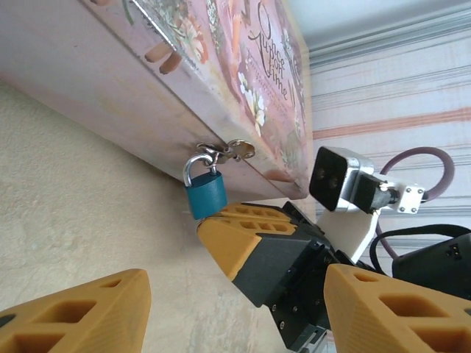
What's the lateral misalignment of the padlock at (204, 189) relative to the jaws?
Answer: Roughly 1.8 centimeters left for the padlock at (204, 189).
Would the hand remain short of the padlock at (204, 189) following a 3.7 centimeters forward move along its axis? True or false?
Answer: true
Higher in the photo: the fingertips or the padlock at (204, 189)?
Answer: In the photo, the padlock at (204, 189) appears higher than the fingertips.
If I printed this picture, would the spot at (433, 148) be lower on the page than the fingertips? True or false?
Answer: False.
